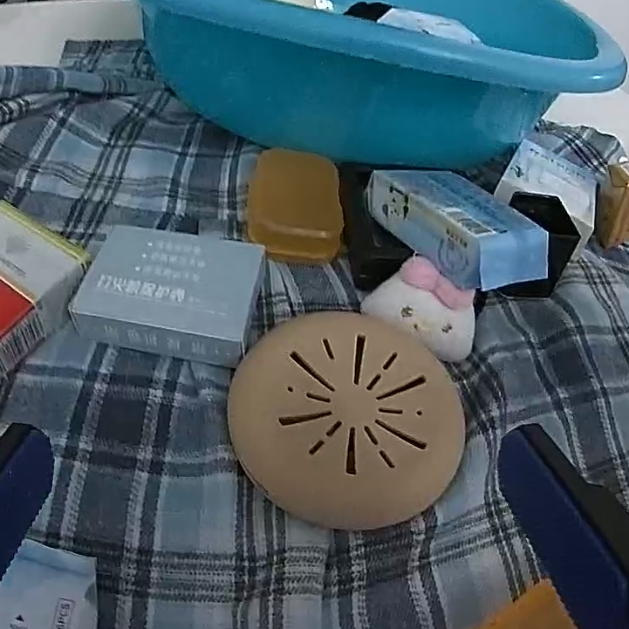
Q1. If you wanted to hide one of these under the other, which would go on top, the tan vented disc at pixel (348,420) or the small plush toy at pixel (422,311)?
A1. The tan vented disc.

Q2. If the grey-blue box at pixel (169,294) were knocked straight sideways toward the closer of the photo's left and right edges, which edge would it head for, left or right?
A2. Left.

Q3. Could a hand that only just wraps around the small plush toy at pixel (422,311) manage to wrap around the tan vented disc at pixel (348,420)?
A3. No.

